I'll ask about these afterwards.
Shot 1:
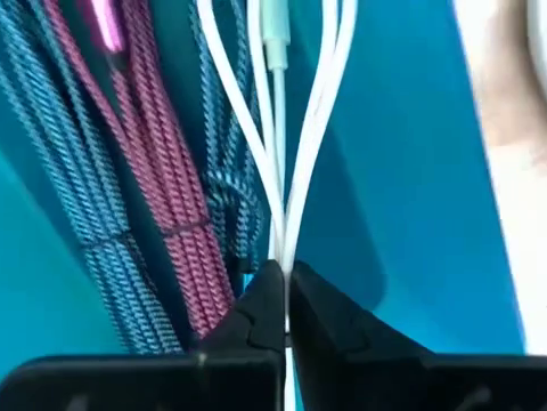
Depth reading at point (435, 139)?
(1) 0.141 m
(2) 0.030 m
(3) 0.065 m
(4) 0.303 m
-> 1
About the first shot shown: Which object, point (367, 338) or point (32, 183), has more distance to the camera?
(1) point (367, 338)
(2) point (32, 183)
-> 2
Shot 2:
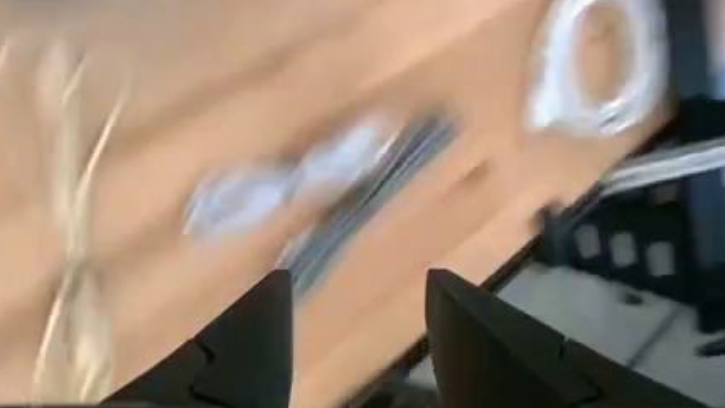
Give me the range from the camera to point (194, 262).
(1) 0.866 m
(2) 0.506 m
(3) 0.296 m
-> 3
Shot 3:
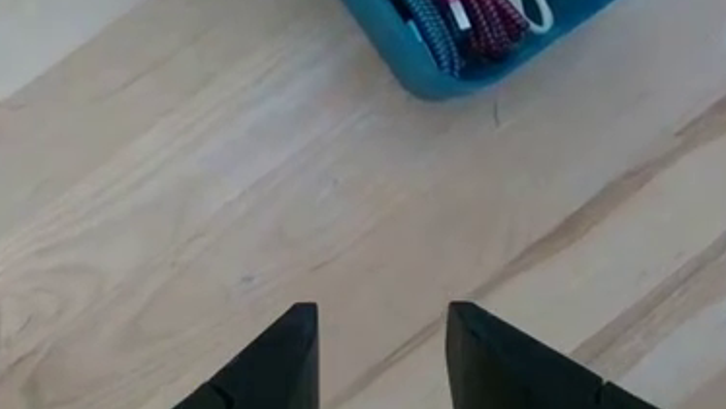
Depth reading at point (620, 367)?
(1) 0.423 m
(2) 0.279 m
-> 2
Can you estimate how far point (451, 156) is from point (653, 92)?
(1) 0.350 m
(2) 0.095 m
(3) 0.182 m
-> 2
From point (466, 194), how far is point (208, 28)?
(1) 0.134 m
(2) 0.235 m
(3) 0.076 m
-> 1
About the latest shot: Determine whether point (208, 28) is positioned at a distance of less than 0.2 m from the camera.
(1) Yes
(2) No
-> 2
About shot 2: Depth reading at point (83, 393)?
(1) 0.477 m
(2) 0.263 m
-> 2
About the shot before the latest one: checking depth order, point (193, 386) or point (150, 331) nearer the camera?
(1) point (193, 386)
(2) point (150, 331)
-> 1
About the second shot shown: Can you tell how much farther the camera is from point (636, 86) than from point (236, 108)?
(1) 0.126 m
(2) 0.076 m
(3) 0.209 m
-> 3
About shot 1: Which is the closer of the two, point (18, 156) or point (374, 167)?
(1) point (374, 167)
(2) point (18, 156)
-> 2
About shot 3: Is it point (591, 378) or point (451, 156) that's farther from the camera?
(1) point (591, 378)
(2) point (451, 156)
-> 2
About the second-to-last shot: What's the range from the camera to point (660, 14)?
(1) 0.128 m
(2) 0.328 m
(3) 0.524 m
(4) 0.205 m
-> 3
